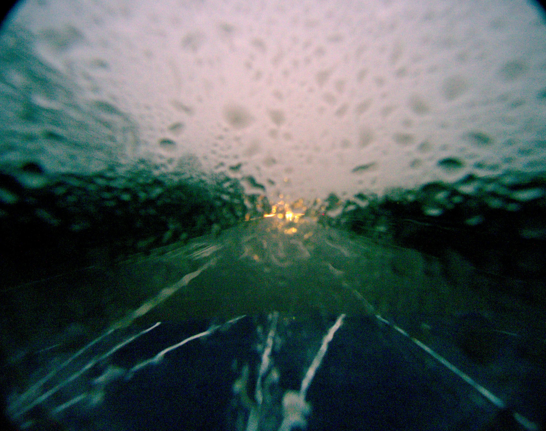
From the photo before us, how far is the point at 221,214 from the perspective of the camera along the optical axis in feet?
114

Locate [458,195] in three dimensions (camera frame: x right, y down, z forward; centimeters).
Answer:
(2367, -249, 2463)

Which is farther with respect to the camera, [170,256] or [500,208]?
[500,208]

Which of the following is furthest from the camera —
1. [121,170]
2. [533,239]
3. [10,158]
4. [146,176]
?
[146,176]

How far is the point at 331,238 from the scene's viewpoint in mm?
13002

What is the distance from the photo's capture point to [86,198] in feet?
31.9

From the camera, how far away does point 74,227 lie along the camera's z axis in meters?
13.3

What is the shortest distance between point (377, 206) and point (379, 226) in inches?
1366

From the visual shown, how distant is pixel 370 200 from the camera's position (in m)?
52.4

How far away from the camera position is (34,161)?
17.6 metres

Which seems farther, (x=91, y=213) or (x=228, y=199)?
(x=228, y=199)

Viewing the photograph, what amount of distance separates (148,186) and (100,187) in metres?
38.9

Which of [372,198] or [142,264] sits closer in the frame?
[142,264]

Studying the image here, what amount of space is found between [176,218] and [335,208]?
65540mm

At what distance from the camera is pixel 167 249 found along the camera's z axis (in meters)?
10.7

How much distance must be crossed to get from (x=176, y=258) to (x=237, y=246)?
329cm

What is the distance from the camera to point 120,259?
8.57m

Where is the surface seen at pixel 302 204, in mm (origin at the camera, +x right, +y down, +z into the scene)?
(574, -215, 3820)

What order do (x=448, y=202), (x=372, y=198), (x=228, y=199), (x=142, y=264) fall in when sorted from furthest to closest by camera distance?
(x=228, y=199) → (x=372, y=198) → (x=448, y=202) → (x=142, y=264)

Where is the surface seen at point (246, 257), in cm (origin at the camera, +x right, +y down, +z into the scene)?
(-102, 167, 783)

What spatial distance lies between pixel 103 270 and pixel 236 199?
55.3m

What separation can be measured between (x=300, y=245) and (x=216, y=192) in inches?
2836

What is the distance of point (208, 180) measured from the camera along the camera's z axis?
263 feet
